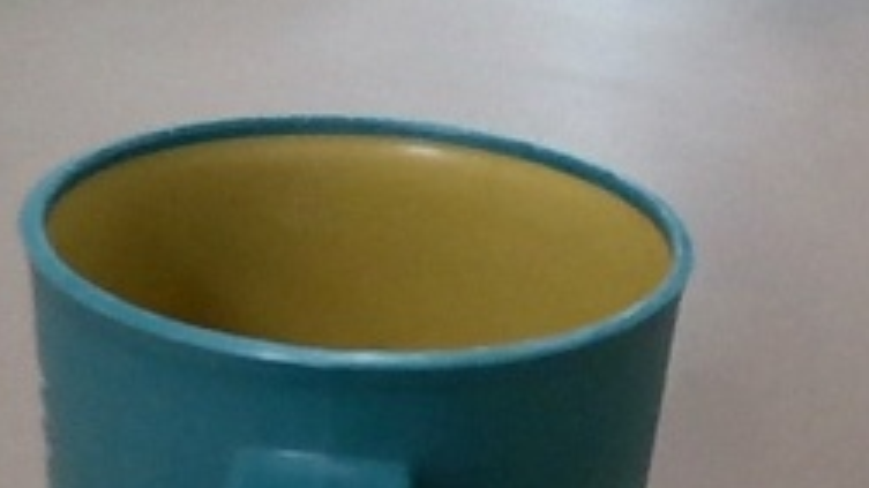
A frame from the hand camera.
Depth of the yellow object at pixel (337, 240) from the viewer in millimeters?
The estimated depth of the yellow object at pixel (337, 240) from the camera is 200 millimetres.

